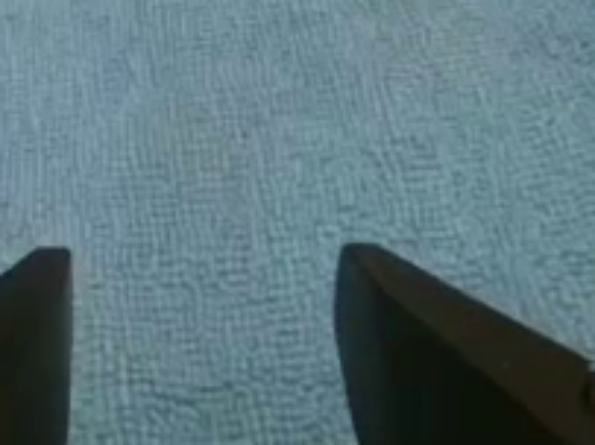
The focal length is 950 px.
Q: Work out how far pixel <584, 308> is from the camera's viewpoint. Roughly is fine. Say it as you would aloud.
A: fifteen centimetres
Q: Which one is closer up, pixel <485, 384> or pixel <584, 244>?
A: pixel <485, 384>
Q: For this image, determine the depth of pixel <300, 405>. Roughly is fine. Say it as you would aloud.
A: fourteen centimetres
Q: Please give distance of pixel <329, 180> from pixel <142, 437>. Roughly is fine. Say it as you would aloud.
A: five centimetres
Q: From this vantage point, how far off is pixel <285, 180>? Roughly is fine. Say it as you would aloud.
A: sixteen centimetres
